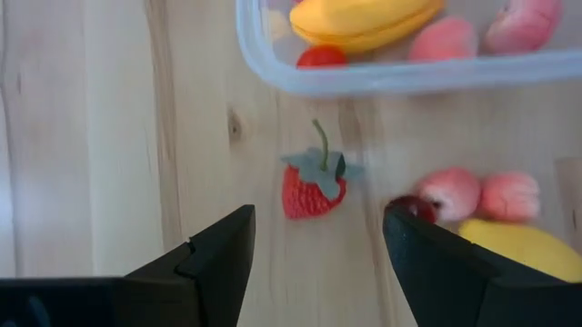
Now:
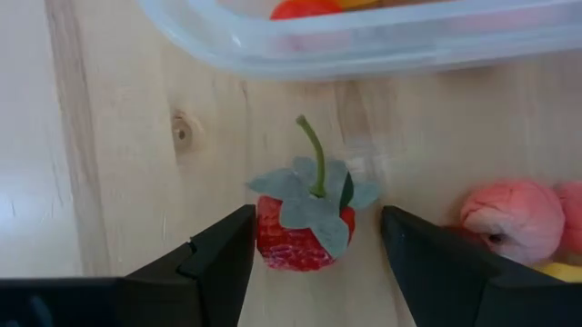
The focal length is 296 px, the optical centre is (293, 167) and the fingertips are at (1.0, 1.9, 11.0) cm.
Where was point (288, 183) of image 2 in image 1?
[304, 162]
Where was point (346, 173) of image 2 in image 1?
[340, 155]
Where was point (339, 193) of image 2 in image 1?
[338, 170]
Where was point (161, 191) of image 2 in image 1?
[218, 167]
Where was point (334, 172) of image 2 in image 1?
[333, 154]
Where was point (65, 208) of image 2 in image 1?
[152, 176]
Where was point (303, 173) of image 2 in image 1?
[313, 157]
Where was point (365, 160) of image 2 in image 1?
[357, 153]
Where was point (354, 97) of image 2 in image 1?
[351, 112]
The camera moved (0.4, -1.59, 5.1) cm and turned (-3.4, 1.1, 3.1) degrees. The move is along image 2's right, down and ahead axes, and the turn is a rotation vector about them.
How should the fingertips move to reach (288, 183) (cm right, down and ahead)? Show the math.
Match in image 1: (304, 162)
Lens distortion: small
With the camera's turn undone = (304, 162) rotated by (3.4, -1.1, -3.1) degrees = (298, 144)
Shift in y = 144 - 183 = -39 px
Pixels from centre = 144 - 167 = -23 px
Depth = (focal length · move down - pixels from centre · move ahead) / shift = (296 · (-1.59) - (-23) · 5.1) / (-39) = (-470.64 - (-117.3)) / (-39) = -353.34 / (-39) = 9.1 cm
Right of the camera = (x - centre x) · depth / focal length = (288 - 293) · 9.1 / 296 = -0.2 cm
Down from the camera = (y - centre y) · depth / focal length = (183 - 167) · 9.1 / 296 = 0.5 cm
From the fingertips = (right, down, depth) - fingertips = (-0.2, 0.5, 9.1) - (1.0, 1.9, 11.0) = (-1.2, -1.4, -1.9) cm
Would the fingertips close on that exact spot? no
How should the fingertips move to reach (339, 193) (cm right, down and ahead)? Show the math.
Match in image 1: (338, 170)
Lens distortion: small
With the camera's turn undone = (338, 170) rotated by (3.4, -1.1, -3.1) degrees = (332, 150)
Shift in y = 150 - 193 = -43 px
Pixels from centre = 150 - 167 = -17 px
Depth = (focal length · move down - pixels from centre · move ahead) / shift = (296 · (-1.59) - (-17) · 5.1) / (-43) = (-470.64 - (-86.7)) / (-43) = -383.94 / (-43) = 8.9 cm
Right of the camera = (x - centre x) · depth / focal length = (339 - 293) · 8.9 / 296 = 1.4 cm
Down from the camera = (y - centre y) · depth / focal length = (193 - 167) · 8.9 / 296 = 0.8 cm
From the fingertips = (right, down, depth) - fingertips = (1.4, 0.8, 8.9) - (1.0, 1.9, 11.0) = (0.4, -1.1, -2.1) cm
Would the fingertips close on that exact spot? maybe
